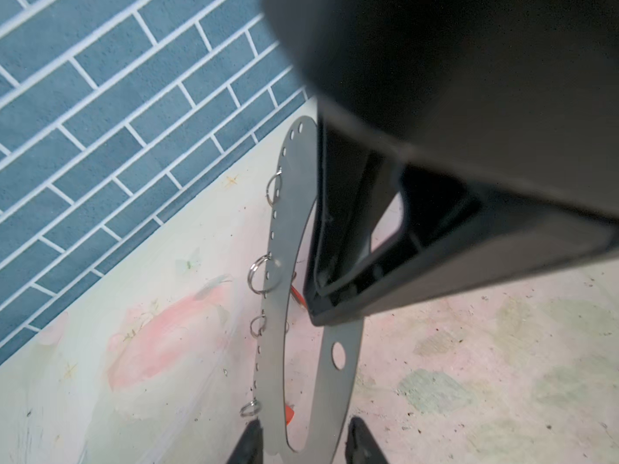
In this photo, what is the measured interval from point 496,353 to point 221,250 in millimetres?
318

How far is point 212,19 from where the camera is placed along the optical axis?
1.391 ft

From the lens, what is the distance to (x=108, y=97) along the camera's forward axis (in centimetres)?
38.6

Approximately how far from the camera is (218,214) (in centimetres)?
43.5

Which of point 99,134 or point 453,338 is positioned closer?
point 453,338

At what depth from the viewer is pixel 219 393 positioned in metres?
0.271

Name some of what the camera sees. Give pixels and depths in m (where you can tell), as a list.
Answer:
- table [529, 382]: 0.202 m
- keyring [259, 326]

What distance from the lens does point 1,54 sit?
31.7 centimetres

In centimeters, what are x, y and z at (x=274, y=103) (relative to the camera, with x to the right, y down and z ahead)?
(-6.3, -20.7, 53.3)

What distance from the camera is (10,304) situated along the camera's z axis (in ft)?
1.336

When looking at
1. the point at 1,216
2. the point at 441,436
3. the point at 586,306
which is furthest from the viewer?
the point at 1,216

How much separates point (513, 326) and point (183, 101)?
475 mm

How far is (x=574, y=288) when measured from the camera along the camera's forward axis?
230mm

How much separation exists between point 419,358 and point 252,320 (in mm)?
170

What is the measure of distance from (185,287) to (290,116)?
31.9 centimetres

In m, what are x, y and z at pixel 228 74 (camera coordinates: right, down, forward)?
(-0.125, -0.221, 0.464)

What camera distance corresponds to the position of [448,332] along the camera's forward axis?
239 mm

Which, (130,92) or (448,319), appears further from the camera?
(130,92)
